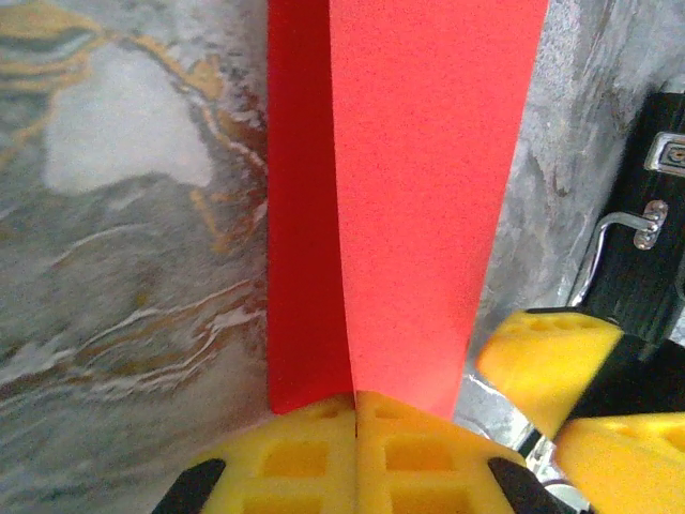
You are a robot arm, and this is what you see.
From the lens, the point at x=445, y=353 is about 6 inches away.
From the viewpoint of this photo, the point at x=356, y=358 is 4 inches away.
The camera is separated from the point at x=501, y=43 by 4 inches.
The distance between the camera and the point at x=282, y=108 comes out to 3 inches.
